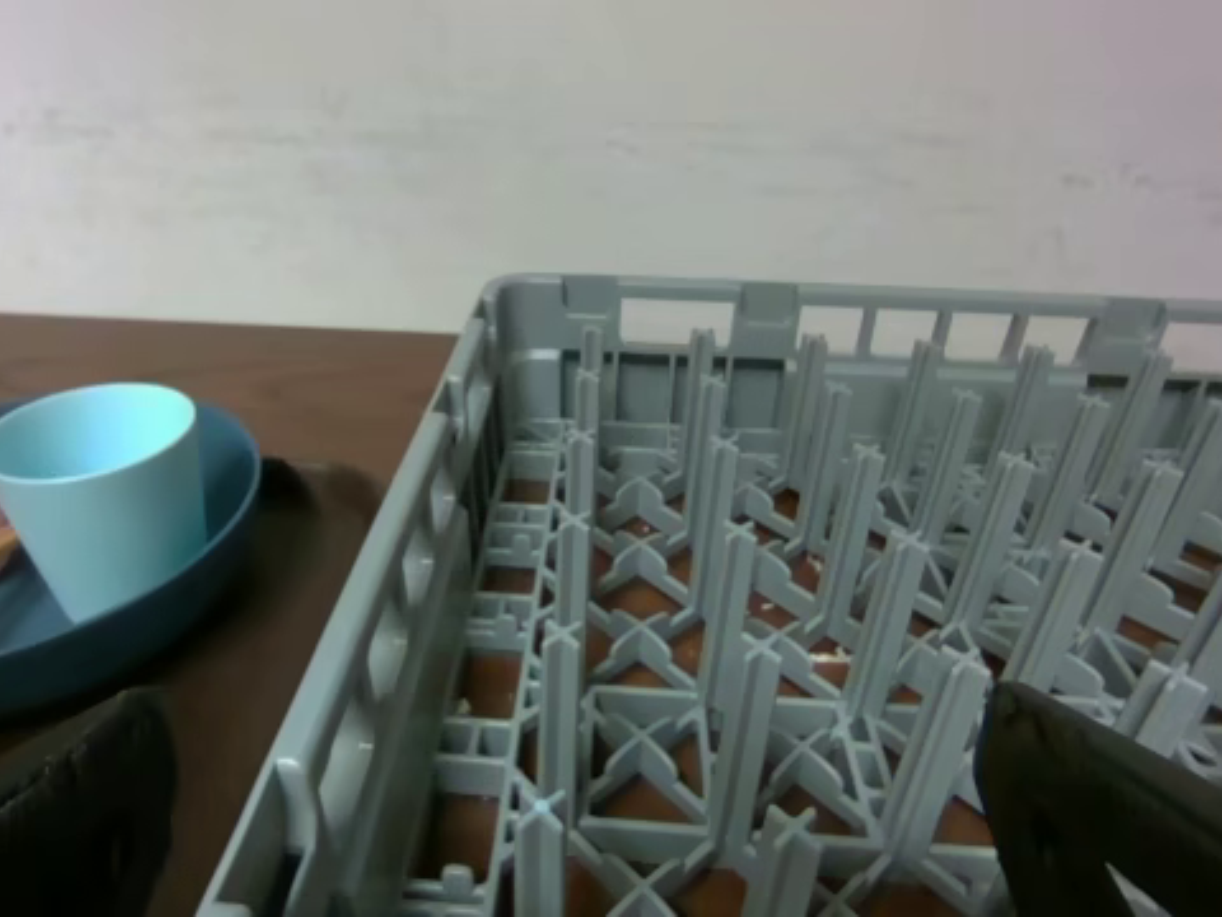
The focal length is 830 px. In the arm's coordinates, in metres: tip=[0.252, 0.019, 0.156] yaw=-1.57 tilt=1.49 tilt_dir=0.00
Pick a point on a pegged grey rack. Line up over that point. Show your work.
Pegged grey rack: pixel (731, 543)
Going straight down, the gripper lands: below the image
Offset right in the image ≈ 0.053 m
Offset up in the image ≈ 0.151 m
Image right, in the arm's axes = (cos(yaw), sin(yaw)) = (cos(-1.57), sin(-1.57)) = (0.001, -1.000)
Image up, in the arm's axes = (-sin(yaw), cos(yaw)) = (1.000, 0.001)
Move = offset right * image right + offset up * image up = 0.053 * (0.001, -1.000) + 0.151 * (1.000, 0.001) = (0.151, -0.053) m
Target = tip + move = (0.252, 0.019) + (0.151, -0.053) = (0.403, -0.034) m
Distance to move = sqrt(0.151^2 + (-0.053)^2) = 0.160 m
Lined up before moving (within 0.02 m)? 0.160 >= 0.02, so no
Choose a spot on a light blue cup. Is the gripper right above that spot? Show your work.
Light blue cup: pixel (92, 500)
Going straight down, the gripper lands: below the image
Offset right in the image ≈ -0.163 m
Offset up in the image ≈ 0.174 m
Image right, in the arm's axes = (cos(yaw), sin(yaw)) = (cos(-1.57), sin(-1.57)) = (0.001, -1.000)
Image up, in the arm's axes = (-sin(yaw), cos(yaw)) = (1.000, 0.001)
Move = offset right * image right + offset up * image up = -0.163 * (0.001, -1.000) + 0.174 * (1.000, 0.001) = (0.174, 0.163) m
Target = tip + move = (0.252, 0.019) + (0.174, 0.163) = (0.426, 0.182) m
Distance to move = sqrt(0.174^2 + 0.163^2) = 0.238 m
Lined up (within 0.02 m)? 0.238 >= 0.02, so no
